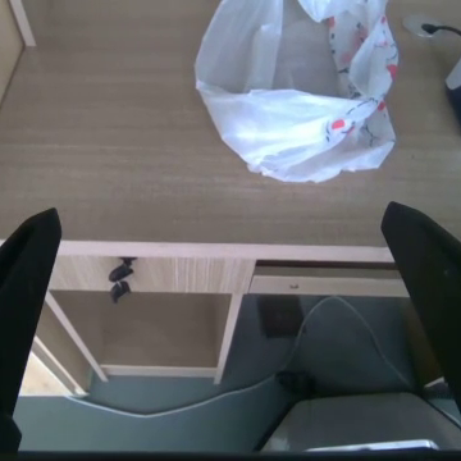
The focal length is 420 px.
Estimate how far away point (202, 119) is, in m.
0.522
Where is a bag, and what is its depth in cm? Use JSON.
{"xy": [296, 63], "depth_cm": 57.2}
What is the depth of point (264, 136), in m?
0.432
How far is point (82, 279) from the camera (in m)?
0.517
